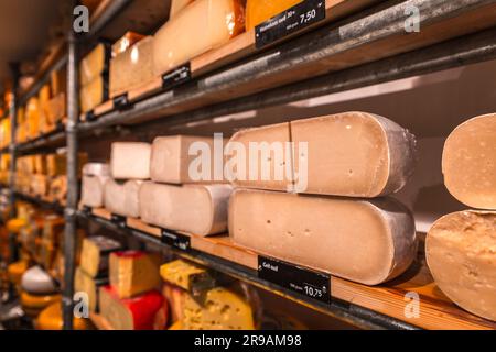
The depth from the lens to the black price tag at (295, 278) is 572 millimetres.
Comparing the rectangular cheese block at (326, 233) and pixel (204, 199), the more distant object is pixel (204, 199).
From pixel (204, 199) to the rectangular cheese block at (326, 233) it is 269 millimetres.
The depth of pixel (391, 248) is 498 millimetres.
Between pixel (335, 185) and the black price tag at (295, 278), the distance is 135 millimetres.
